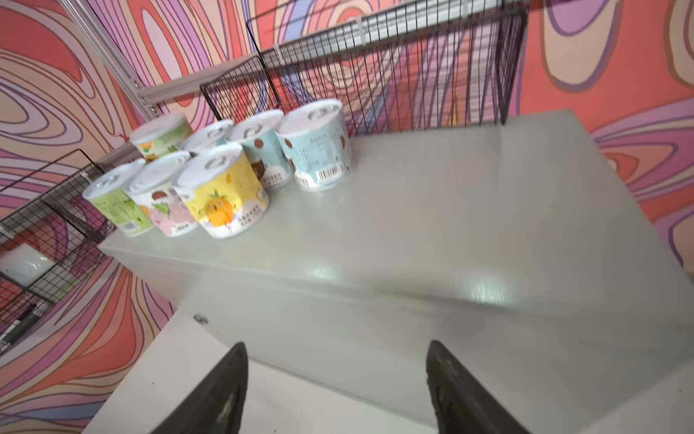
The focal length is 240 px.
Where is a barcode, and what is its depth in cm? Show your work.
Position in the image: (333, 172)
Opposite edges: (317, 177), (345, 167)
Apparent size = sqrt((345 - 317)^2 + (177 - 167)^2) = 30 px
True size ≈ 3.1 cm
Distance = focal length * true size / apparent size = 240 * 3.1 / 30 = 24.8 cm
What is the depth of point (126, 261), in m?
0.330
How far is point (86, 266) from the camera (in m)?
0.508
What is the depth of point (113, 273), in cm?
62.5
